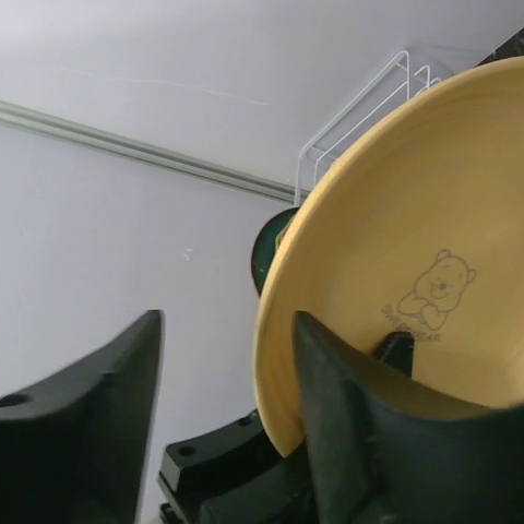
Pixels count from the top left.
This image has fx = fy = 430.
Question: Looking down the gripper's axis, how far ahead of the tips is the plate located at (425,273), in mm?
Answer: approx. 41 mm

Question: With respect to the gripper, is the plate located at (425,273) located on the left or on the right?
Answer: right

